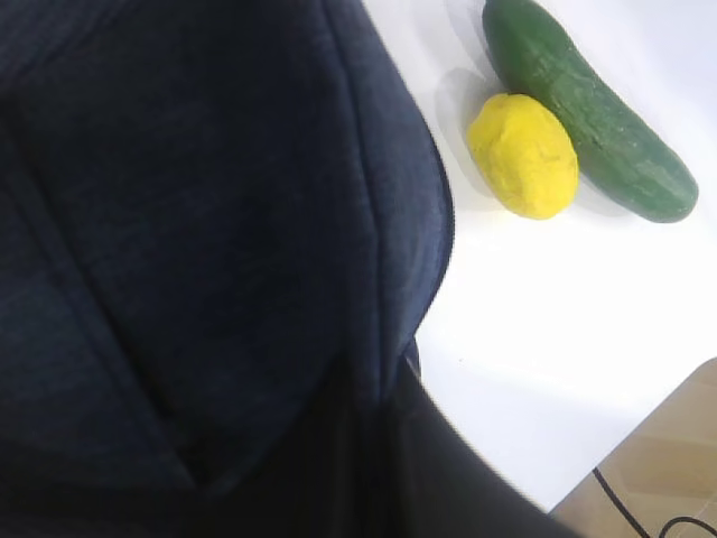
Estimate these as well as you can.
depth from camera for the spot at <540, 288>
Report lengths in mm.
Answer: roughly 325 mm
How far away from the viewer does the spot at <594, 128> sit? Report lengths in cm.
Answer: roughly 27.7 cm
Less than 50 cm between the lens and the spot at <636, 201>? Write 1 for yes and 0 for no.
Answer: 1
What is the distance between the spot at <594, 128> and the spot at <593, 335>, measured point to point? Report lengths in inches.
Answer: roughly 5.2 in
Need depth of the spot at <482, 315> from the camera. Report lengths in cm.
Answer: roughly 31.1 cm
